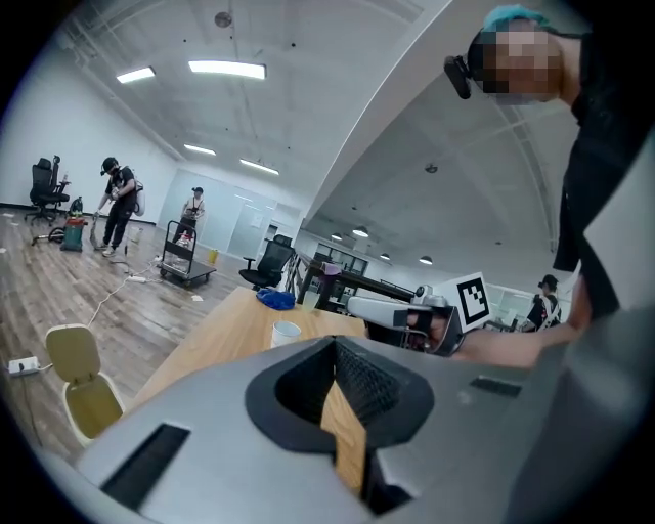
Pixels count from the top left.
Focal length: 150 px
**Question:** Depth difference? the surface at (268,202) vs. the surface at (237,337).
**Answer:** 4.54 meters.

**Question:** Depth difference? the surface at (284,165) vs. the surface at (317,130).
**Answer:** 1.76 meters.

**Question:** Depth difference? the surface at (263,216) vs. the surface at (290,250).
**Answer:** 2.43 meters.

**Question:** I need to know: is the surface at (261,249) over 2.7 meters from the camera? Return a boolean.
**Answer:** True

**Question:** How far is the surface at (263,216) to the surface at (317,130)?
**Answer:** 3.20 meters.

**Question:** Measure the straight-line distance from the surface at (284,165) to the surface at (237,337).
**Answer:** 5.54 meters.

